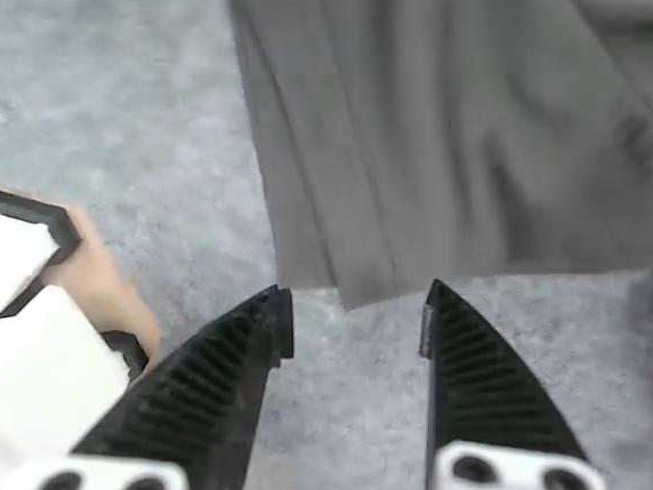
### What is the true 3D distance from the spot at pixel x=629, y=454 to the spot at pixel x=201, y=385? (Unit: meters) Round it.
0.18

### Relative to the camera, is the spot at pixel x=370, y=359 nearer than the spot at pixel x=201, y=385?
no

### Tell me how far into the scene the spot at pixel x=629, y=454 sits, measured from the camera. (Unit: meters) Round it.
0.20

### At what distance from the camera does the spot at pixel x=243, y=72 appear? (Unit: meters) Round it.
0.14

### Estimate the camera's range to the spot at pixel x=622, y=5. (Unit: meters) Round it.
0.12

